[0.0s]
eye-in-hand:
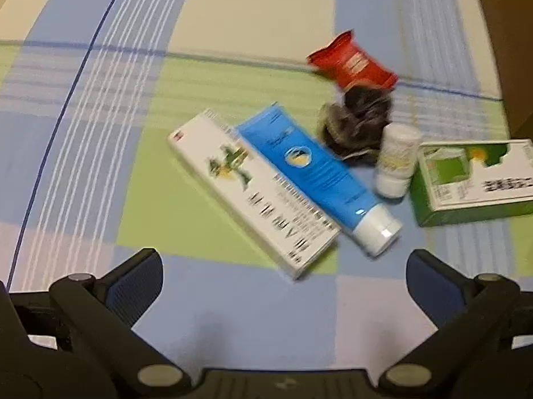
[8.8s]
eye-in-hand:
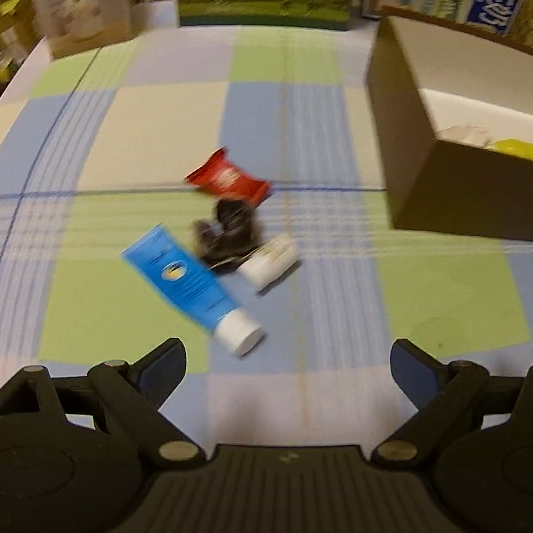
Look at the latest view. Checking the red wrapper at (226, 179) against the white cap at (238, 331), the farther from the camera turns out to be the red wrapper.
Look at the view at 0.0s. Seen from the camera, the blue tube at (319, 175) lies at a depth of 0.296 meters.
